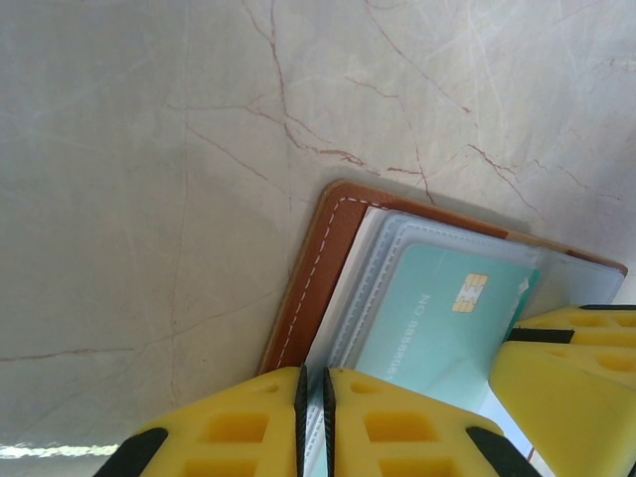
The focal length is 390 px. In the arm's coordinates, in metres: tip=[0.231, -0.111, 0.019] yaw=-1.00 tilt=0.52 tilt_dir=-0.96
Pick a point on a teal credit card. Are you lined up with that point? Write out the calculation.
Teal credit card: pixel (449, 305)
Where the gripper would land: (315, 387)
Gap right in the picture: about 0.036 m
Gap up in the picture: about 0.015 m
Picture right, in the arm's axes = (cos(yaw), sin(yaw)) = (cos(-1.00), sin(-1.00)) = (0.540, -0.841)
Picture up, in the arm's axes = (-sin(yaw), cos(yaw)) = (0.841, 0.540)
Move = gap right * picture right + gap up * picture up = 0.036 * (0.540, -0.841) + 0.015 * (0.841, 0.540) = (0.032, -0.022) m
Target = tip + move = (0.231, -0.111) + (0.032, -0.022) = (0.263, -0.133) m
Distance to move = sqrt(0.032^2 + (-0.022)^2) = 0.039 m
Lined up (within 0.02 m)? 0.039 >= 0.02, so no
